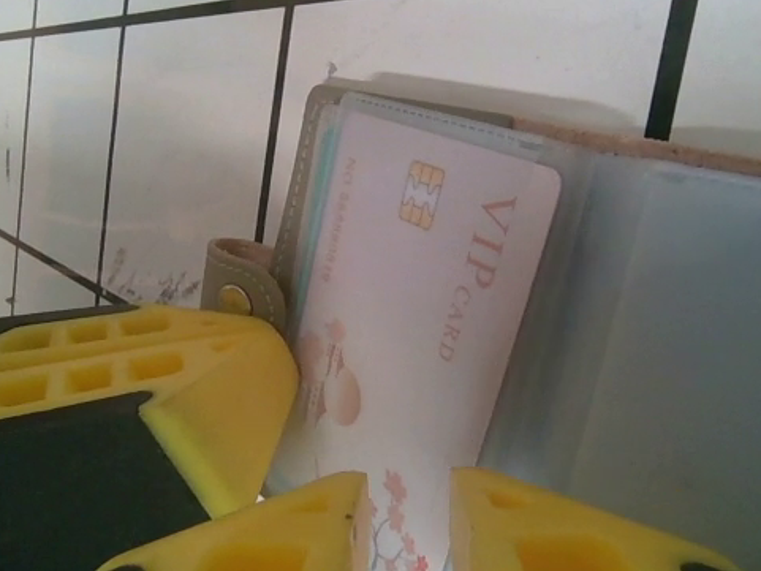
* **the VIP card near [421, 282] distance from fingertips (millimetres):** 38
